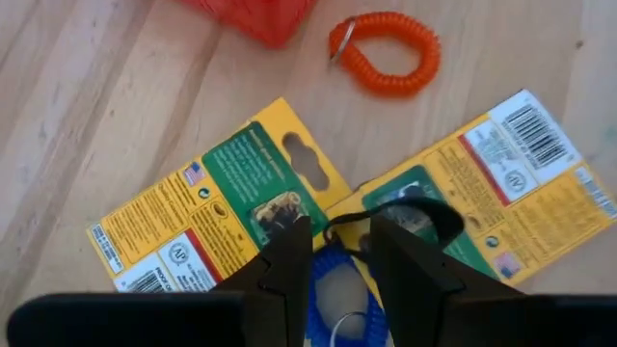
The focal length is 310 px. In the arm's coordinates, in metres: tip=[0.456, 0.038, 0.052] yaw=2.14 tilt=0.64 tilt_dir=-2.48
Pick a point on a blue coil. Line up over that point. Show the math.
Blue coil: pixel (332, 288)
Spot straight below the gripper: (338, 236)
Offset right in the image ≈ -0.003 m
Offset up in the image ≈ -0.023 m
Image right, in the arm's axes = (cos(yaw), sin(yaw)) = (cos(2.14), sin(2.14)) = (-0.539, 0.842)
Image up, in the arm's axes = (-sin(yaw), cos(yaw)) = (-0.842, -0.539)
Move = offset right × image right + offset up × image up = -0.003 × (-0.539, 0.842) + (-0.023) × (-0.842, -0.539) = (0.021, 0.010) m
New position = tip + move = (0.456, 0.038) + (0.021, 0.010) = (0.477, 0.048) m
Distance to move = √(0.021² + 0.010²) = 0.023 m
Already lined up (within 0.02 m)? 0.023 ≥ 0.02, so no
